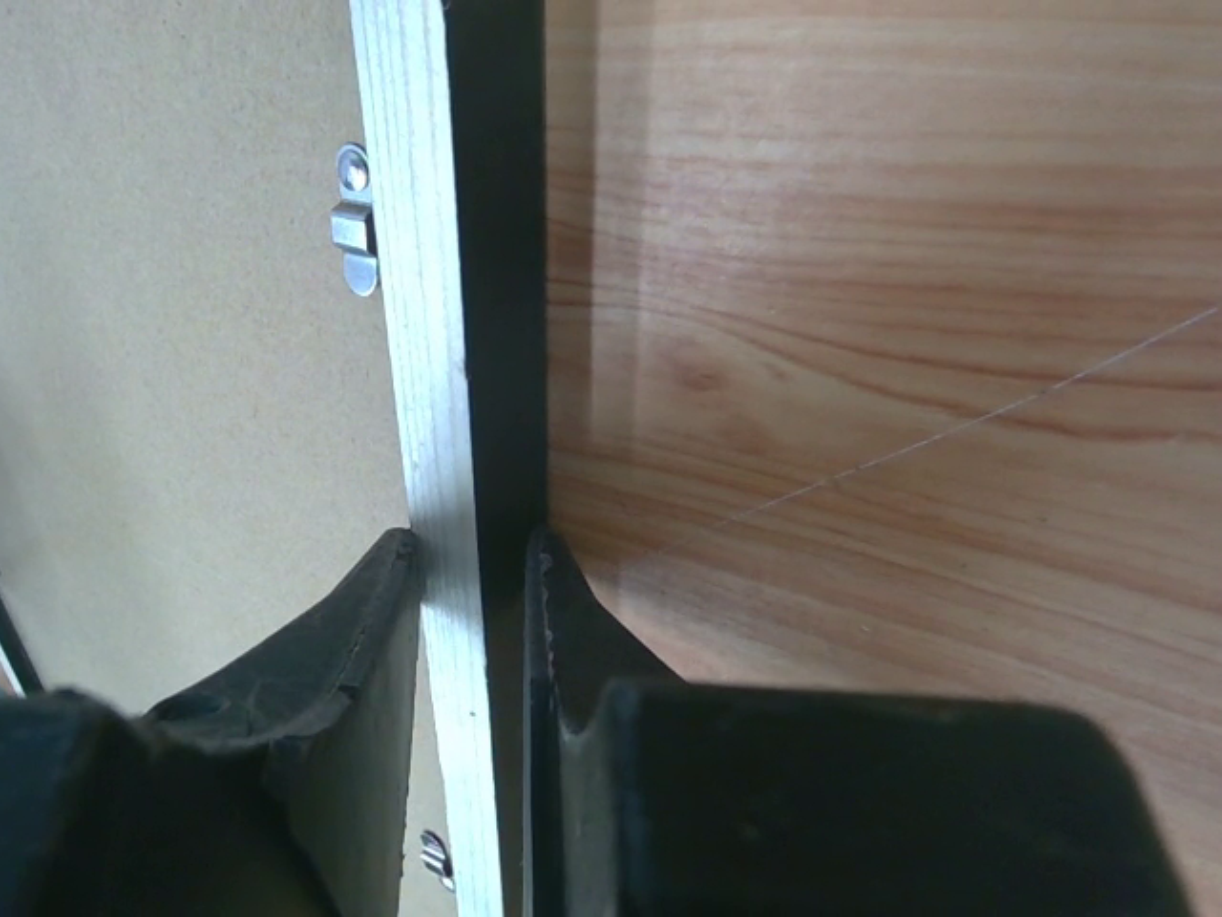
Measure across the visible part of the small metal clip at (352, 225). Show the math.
Actual size ≈ 2.4 cm
Edge pixels: (345, 146), (358, 292)
Size in the image = √((358 − 345)² + (292 − 146)²) = 147 px
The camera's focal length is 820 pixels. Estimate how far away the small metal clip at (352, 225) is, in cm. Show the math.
Depth = focal length × actual size ÷ size in the image = 820 × 2.4 ÷ 147 = 13.4 cm
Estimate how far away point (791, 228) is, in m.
0.100
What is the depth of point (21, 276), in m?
0.229
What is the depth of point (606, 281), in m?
0.120
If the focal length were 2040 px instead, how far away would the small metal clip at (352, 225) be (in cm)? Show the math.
Depth = focal length × actual size ÷ size in the image = 2040 × 2.4 ÷ 147 = 33.3 cm
